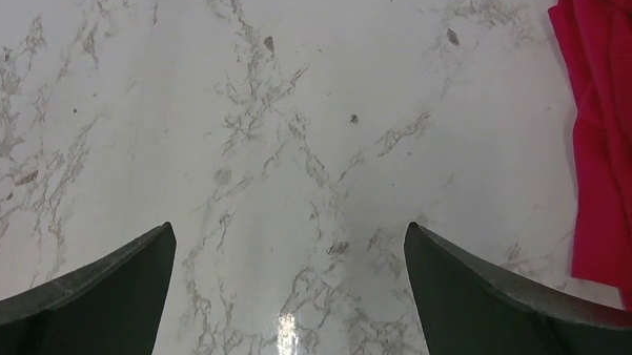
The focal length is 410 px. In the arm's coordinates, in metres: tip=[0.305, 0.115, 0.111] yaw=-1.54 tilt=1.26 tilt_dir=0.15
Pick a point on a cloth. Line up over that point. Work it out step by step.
Cloth: at (591, 16)
Where the gripper would land: (349, 273)
Gap right in the picture: about 0.137 m
Gap up in the picture: about 0.112 m
Picture right, in the arm's axes = (cos(yaw), sin(yaw)) = (cos(-1.54), sin(-1.54)) = (0.031, -1.000)
Picture up, in the arm's axes = (-sin(yaw), cos(yaw)) = (1.000, 0.031)
Move = gap right * picture right + gap up * picture up = 0.137 * (0.031, -1.000) + 0.112 * (1.000, 0.031) = (0.116, -0.134) m
Target = tip + move = (0.305, 0.115) + (0.116, -0.134) = (0.421, -0.019) m
Distance to move = sqrt(0.116^2 + (-0.134)^2) = 0.177 m
Lined up to begin with (within 0.02 m)? 0.177 >= 0.02, so no
